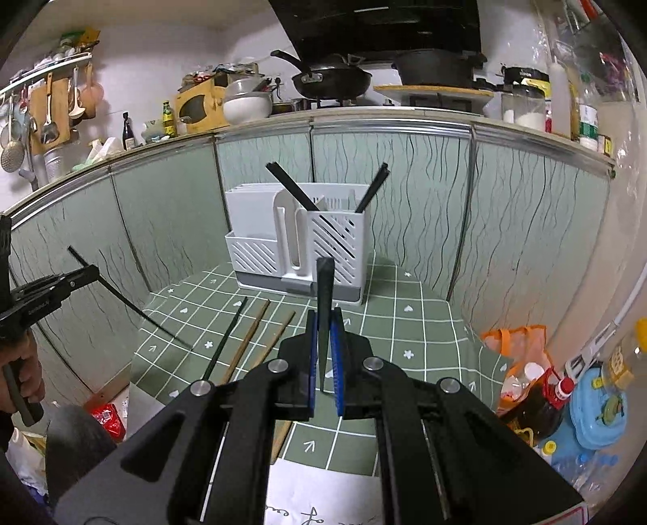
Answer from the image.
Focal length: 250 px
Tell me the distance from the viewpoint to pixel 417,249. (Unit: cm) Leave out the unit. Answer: 67.3
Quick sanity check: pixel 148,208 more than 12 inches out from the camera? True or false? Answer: True.
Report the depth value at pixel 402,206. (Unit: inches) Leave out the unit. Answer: 25.2
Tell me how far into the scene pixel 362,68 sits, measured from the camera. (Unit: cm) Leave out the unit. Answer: 95.8
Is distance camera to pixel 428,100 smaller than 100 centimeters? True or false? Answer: True.
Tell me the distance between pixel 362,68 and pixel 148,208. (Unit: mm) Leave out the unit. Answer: 1139
